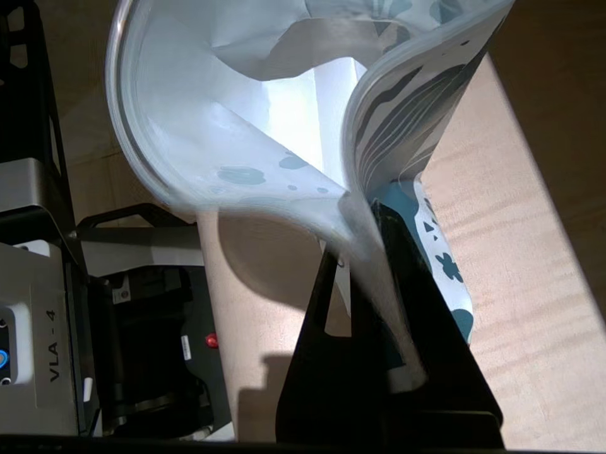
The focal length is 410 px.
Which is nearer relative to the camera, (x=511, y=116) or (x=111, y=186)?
(x=511, y=116)

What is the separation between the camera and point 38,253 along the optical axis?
37.6 centimetres

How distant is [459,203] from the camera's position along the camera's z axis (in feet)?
0.763

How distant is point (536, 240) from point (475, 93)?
100 mm

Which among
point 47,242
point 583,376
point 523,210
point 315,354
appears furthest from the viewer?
point 47,242

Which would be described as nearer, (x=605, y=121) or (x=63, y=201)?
(x=605, y=121)

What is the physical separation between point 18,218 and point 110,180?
0.771 m

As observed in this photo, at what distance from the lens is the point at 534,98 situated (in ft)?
0.814

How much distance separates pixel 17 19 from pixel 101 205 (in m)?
0.687

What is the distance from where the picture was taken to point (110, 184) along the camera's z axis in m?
1.122

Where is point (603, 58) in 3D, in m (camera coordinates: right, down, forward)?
(0.198, -0.111, 0.253)

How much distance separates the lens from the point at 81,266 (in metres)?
0.439

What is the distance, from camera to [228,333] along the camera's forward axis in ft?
0.759

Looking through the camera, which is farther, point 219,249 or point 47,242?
point 47,242

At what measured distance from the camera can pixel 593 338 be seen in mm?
206

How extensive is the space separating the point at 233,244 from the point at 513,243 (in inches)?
6.30

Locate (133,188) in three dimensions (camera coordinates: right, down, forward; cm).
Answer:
(-44.9, -10.4, 112.3)

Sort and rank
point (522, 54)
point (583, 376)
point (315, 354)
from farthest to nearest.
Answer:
point (522, 54) → point (583, 376) → point (315, 354)

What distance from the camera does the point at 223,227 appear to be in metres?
0.245

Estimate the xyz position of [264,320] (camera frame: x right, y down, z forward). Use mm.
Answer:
(-21, 51, 225)

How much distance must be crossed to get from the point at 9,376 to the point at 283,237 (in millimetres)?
313

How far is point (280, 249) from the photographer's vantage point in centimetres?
23.4

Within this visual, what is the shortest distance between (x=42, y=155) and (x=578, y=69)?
18.56 inches
